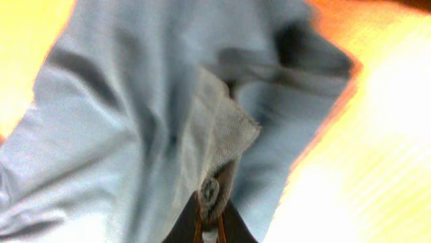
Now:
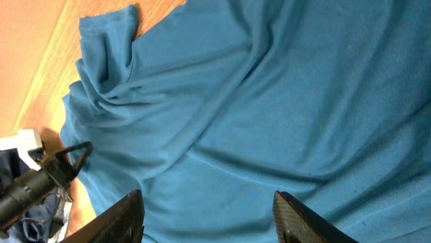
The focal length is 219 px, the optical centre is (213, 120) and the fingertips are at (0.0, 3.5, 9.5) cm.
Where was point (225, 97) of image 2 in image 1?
[135, 193]
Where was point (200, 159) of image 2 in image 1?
out of view
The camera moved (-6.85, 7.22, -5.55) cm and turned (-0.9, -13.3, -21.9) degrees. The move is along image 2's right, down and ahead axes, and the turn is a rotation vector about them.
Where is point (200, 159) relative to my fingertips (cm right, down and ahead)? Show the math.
In image 1: out of view, so can't triangulate
Estimated depth ~ 33.9 cm
Right of the camera = (x - centre x) * depth / focal length = (200 - 213) * 33.9 / 219 = -2.0 cm
Down from the camera = (y - centre y) * depth / focal length = (159 - 120) * 33.9 / 219 = 6.0 cm
Offset = (right, down, depth) - fingertips = (-2.0, 6.0, 33.9) - (0.0, 3.5, 9.5) = (-2.0, 2.5, 24.4) cm
Would the fingertips close on that exact spot? no
